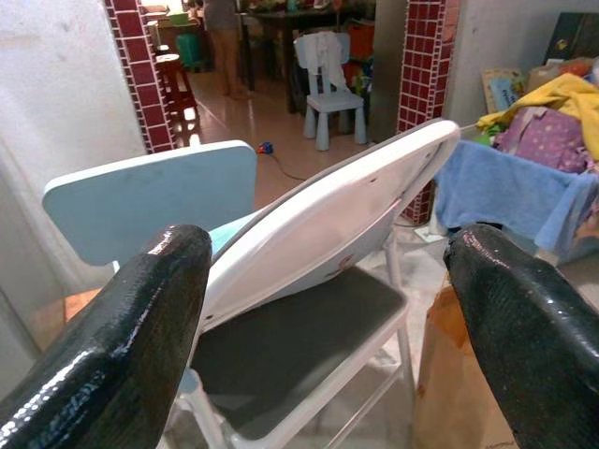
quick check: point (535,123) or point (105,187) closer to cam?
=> point (105,187)
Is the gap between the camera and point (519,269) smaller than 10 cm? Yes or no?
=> yes
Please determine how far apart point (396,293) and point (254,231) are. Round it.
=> 47 cm
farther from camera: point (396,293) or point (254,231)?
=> point (396,293)
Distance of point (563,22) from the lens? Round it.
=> 119 cm
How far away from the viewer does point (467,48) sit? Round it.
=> 123 cm
